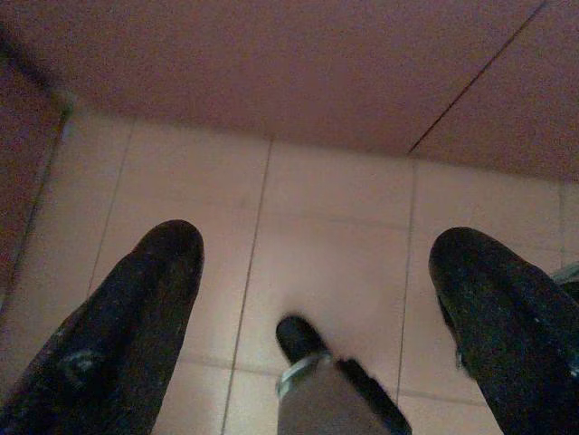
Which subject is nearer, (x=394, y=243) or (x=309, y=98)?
(x=309, y=98)

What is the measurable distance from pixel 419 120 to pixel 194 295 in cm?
55.4

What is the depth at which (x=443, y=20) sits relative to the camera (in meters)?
0.379

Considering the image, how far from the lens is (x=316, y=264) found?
69.1 centimetres

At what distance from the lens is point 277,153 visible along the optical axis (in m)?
0.744

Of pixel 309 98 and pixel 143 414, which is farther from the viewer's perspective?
pixel 309 98

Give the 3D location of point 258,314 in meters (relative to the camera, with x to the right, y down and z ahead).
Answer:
(-0.062, 0.180, 0.674)

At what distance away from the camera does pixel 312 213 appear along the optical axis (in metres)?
0.708

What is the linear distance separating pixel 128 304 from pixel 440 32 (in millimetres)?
442

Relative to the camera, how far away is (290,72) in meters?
0.498

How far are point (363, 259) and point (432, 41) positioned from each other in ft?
1.302

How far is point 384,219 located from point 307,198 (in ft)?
0.512

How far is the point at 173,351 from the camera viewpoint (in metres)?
0.081

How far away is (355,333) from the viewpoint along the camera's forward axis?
2.171 ft

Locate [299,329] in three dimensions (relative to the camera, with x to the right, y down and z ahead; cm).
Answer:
(1.4, 19.2, 62.3)

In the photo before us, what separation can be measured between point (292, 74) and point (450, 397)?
602 mm

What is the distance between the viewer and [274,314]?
26.52 inches

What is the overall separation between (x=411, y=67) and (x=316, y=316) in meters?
0.444

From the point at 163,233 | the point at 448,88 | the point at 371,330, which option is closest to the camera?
the point at 163,233

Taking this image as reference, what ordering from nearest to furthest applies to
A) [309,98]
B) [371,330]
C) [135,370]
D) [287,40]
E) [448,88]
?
[135,370] < [287,40] < [448,88] < [309,98] < [371,330]

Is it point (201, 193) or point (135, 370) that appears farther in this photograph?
point (201, 193)

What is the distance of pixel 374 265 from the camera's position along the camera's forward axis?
2.248 feet

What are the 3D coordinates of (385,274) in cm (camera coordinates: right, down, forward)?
(17.7, 10.6, 68.1)
